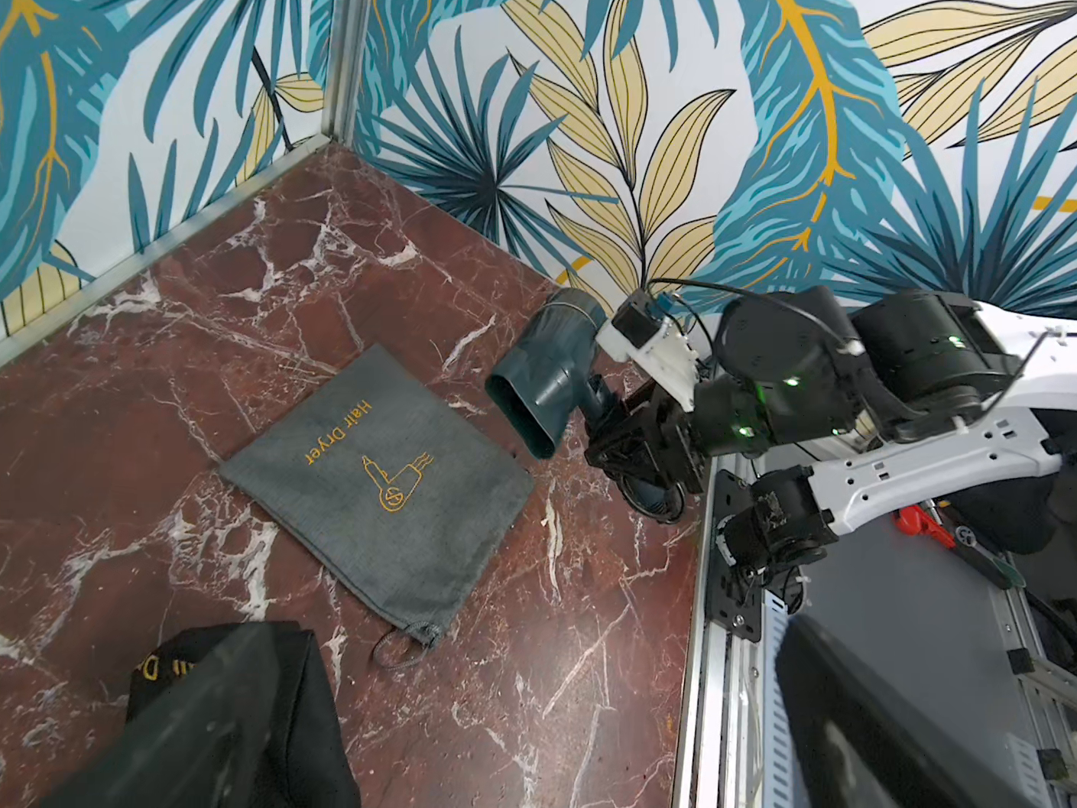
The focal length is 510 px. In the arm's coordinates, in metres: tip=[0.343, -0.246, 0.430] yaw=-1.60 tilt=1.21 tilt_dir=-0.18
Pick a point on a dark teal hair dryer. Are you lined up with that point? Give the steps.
Dark teal hair dryer: at (540, 382)
Where the gripper would land if it went straight down: (328, 766)
Error right in the image ≈ 0.086 m
Error up in the image ≈ 0.208 m
Image right, in the arm's axes = (cos(yaw), sin(yaw)) = (cos(-1.60), sin(-1.60)) = (-0.029, -1.000)
Image up, in the arm's axes = (-sin(yaw), cos(yaw)) = (1.000, -0.029)
Move = error right * image right + error up * image up = 0.086 * (-0.029, -1.000) + 0.208 * (1.000, -0.029) = (0.206, -0.092) m
New position = tip + move = (0.343, -0.246) + (0.206, -0.092) = (0.549, -0.338) m
Distance to move = sqrt(0.206^2 + (-0.092)^2) = 0.226 m
Lined up (within 0.02 m)? 0.226 >= 0.02, so no
